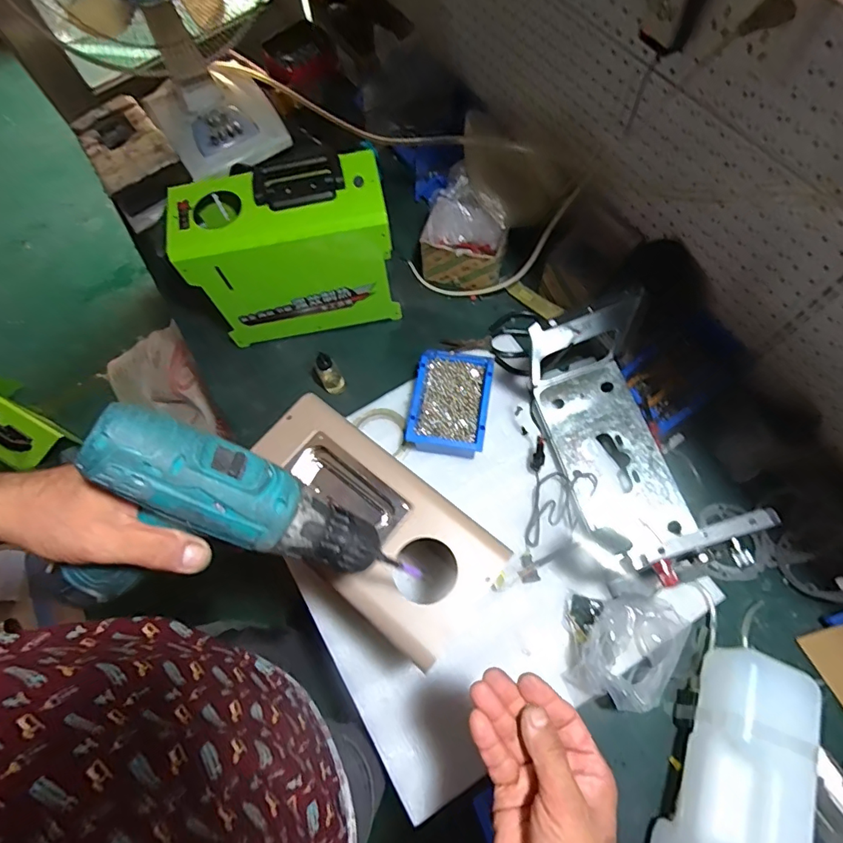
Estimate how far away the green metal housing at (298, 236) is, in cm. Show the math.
Edge pixels: (164, 253), (388, 213)
True size ≈ 36.7 cm
Size in the image = √((388 - 164)² + (253 - 213)²) = 228 px
Focal length ≈ 480 px
Distance = focal length × true size / size in the image = 480 × 36.7 / 228 = 77.3 cm
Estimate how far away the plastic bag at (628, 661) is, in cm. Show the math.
Edge pixels: (663, 599), (614, 706)
True size ≈ 15.0 cm
Size in the image = √((663 - 614)² + (706 - 599)²) = 118 px
Distance = focal length × true size / size in the image = 480 × 15.0 / 118 = 61.0 cm
